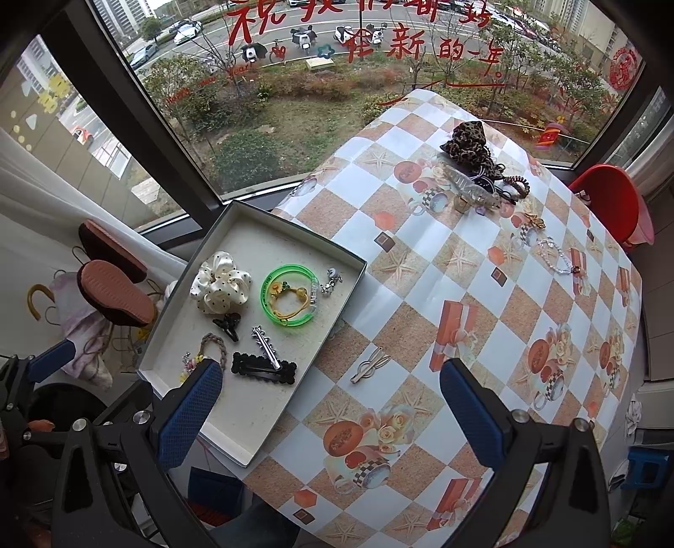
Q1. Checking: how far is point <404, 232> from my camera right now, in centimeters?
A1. 34.3 cm

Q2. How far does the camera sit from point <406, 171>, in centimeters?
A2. 37.0 cm

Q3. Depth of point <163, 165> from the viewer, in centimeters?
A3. 49.4 cm

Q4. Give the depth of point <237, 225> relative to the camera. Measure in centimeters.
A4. 36.0 cm

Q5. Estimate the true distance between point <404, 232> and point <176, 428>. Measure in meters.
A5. 0.339 m

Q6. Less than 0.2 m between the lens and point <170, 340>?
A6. no

